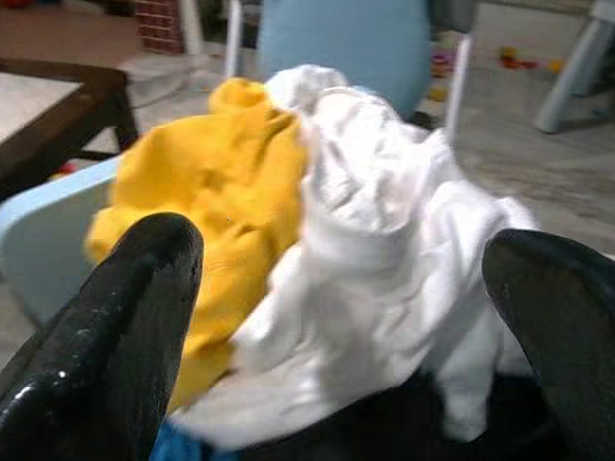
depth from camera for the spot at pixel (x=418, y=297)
about 18.9cm
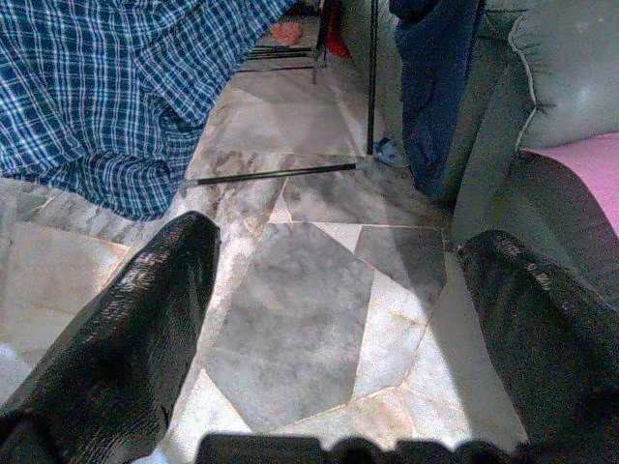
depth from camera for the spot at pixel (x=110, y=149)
about 45.3cm
